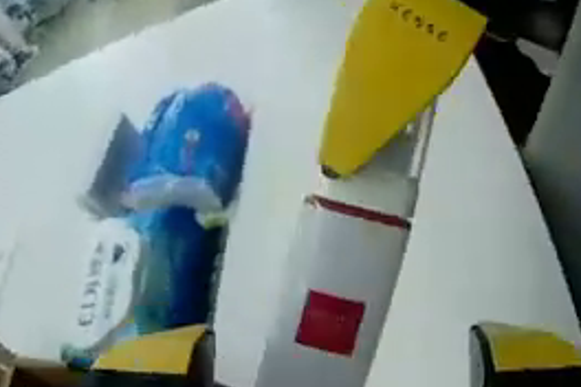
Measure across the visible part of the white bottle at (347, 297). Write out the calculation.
Actual span ≈ 2.5 cm
Opposite edges: (286, 279), (385, 308)
Span in pixels = √((385 − 286)² + (308 − 279)²) = 103 px
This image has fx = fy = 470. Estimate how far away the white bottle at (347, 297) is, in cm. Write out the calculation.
Distance = focal length × actual span / span in pixels = 470 × 2.5 / 103 = 11.4 cm
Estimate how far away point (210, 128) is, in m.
0.429
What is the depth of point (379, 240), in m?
0.109
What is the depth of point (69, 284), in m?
0.401
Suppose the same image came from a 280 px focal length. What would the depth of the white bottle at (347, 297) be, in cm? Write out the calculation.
Distance = focal length × actual span / span in pixels = 280 × 2.5 / 103 = 6.8 cm
